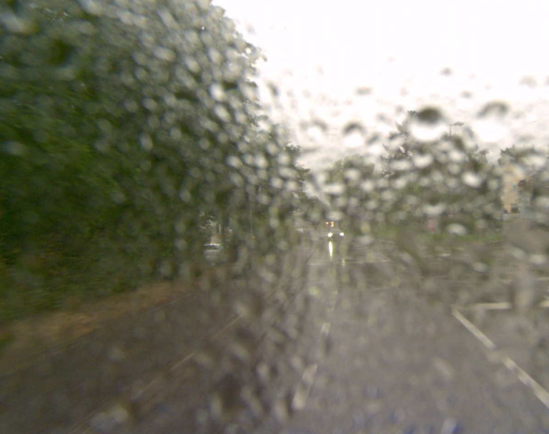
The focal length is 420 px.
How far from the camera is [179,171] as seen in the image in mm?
10267

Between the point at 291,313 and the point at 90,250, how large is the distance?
3551 millimetres

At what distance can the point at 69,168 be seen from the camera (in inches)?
289

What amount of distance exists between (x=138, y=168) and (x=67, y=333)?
10.4ft

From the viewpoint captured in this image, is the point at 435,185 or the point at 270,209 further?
the point at 270,209

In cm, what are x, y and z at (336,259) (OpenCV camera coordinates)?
(313, 204, 1958)

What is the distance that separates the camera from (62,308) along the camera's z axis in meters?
6.90

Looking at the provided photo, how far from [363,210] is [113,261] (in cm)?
7060

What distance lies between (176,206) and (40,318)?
463 centimetres

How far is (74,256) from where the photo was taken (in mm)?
7545

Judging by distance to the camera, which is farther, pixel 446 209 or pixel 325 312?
pixel 446 209

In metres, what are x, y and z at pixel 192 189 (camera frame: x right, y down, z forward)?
(-2.06, -0.73, 12.38)

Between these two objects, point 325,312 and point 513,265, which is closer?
point 325,312

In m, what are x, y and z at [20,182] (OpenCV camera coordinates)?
(-3.20, -0.44, 6.47)

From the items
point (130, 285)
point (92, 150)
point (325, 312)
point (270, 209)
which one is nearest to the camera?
point (92, 150)

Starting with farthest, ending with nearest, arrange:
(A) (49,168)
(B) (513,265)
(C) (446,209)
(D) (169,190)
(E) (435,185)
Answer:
(E) (435,185) → (C) (446,209) → (B) (513,265) → (D) (169,190) → (A) (49,168)

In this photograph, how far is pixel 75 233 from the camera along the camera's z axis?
6.81 m

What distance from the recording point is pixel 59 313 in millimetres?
6845

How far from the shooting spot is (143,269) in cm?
952

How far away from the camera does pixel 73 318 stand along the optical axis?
7.09 metres

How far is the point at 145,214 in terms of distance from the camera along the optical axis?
30.0ft

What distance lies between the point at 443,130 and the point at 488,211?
107 feet

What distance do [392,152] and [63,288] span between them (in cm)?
7529
